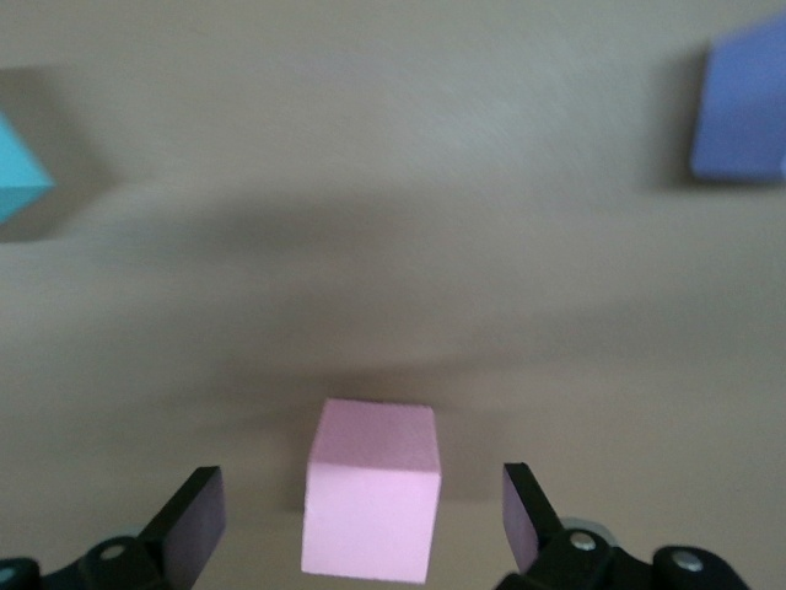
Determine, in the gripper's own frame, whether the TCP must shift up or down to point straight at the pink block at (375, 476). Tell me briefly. Move down.
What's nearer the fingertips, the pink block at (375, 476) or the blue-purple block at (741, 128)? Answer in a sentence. Of the pink block at (375, 476) and the blue-purple block at (741, 128), the one the claw is nearest to is the pink block.
